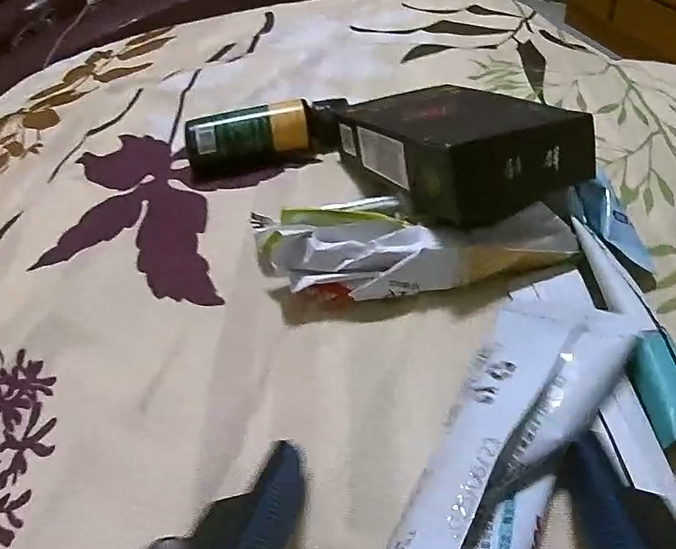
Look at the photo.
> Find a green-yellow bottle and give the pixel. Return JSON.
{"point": [247, 136]}
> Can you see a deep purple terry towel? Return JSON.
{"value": false}
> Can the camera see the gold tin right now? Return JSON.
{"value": false}
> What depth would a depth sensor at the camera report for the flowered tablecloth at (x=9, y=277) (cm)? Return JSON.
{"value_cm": 19.1}
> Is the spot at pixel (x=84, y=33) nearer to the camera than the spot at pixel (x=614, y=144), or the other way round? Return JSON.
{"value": "spot at pixel (x=614, y=144)"}
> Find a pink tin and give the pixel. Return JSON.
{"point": null}
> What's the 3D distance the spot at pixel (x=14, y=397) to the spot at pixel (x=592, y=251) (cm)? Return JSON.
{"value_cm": 19.3}
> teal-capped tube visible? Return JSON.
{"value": true}
